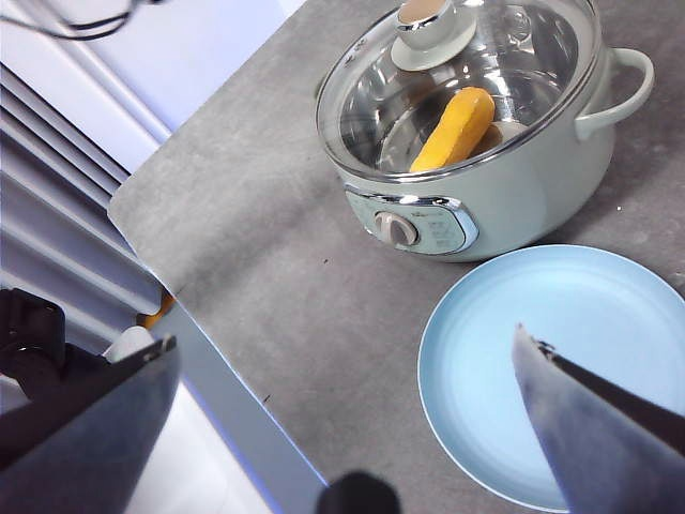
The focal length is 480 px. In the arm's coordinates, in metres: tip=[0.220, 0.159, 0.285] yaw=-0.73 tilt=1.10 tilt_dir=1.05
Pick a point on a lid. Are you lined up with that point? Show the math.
Lid: at (531, 53)
Spot straight below the gripper: below the picture
Error right in the picture ≈ 0.114 m
Error up in the picture ≈ 0.375 m
Picture right, in the arm's axes = (cos(yaw), sin(yaw)) = (cos(-0.73), sin(-0.73)) = (0.745, -0.667)
Picture up, in the arm's axes = (-sin(yaw), cos(yaw)) = (0.667, 0.745)
Move = error right × picture right + error up × picture up = 0.114 × (0.745, -0.667) + 0.375 × (0.667, 0.745) = (0.335, 0.203) m
Target = tip + move = (0.220, 0.159) + (0.335, 0.203) = (0.555, 0.362) m
Length of the move = √(0.335² + 0.203²) = 0.392 m
Lined up (within 0.02 m)? 0.392 ≥ 0.02, so no
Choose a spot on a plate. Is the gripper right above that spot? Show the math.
Plate: at (591, 302)
Spot straight below the gripper: below the picture
Error right in the picture ≈ 0.101 m
Error up in the picture ≈ 0.149 m
Picture right, in the arm's axes = (cos(yaw), sin(yaw)) = (cos(-0.73), sin(-0.73)) = (0.745, -0.667)
Picture up, in the arm's axes = (-sin(yaw), cos(yaw)) = (0.667, 0.745)
Move = error right × picture right + error up × picture up = 0.101 × (0.745, -0.667) + 0.149 × (0.667, 0.745) = (0.175, 0.044) m
Target = tip + move = (0.220, 0.159) + (0.175, 0.044) = (0.395, 0.203) m
Length of the move = √(0.175² + 0.044²) = 0.180 m
Lined up (within 0.02 m)? 0.180 ≥ 0.02, so no
